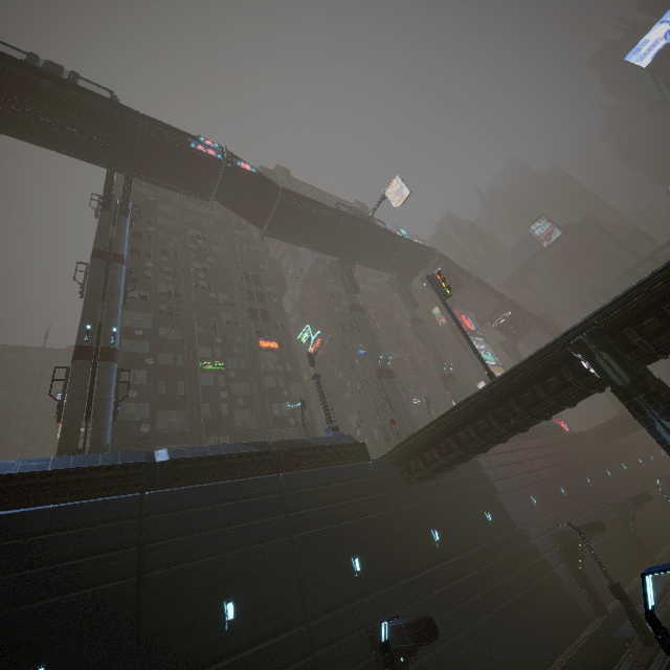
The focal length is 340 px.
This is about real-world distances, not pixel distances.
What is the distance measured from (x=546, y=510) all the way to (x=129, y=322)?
124 ft

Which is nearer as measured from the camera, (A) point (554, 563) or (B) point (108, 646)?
(B) point (108, 646)

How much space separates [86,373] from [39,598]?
38.8 ft

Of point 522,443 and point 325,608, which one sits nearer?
point 325,608

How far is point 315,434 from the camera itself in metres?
33.5

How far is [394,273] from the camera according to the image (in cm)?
4778

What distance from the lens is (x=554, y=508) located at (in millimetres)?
27516

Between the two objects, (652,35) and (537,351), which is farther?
(652,35)

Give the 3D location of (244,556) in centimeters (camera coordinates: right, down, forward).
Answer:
(-373, 911, 1379)

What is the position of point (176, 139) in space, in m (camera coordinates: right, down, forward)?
(-14.16, -17.43, 29.91)

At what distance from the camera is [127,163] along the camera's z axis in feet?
96.4

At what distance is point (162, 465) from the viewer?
14.7m

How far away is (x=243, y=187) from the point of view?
3381 centimetres

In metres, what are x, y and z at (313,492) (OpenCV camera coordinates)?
(-1.10, 8.05, 17.12)

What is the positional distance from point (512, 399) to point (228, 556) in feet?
46.2

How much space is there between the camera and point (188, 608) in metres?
12.1

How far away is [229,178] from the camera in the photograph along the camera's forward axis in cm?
3350

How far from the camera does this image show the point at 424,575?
17453 mm

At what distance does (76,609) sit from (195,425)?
16781 mm

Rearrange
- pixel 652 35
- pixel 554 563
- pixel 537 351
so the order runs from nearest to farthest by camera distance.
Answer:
pixel 537 351, pixel 554 563, pixel 652 35

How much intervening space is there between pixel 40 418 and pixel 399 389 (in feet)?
226

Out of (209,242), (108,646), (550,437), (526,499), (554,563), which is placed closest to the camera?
(108,646)

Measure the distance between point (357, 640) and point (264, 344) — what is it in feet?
84.4
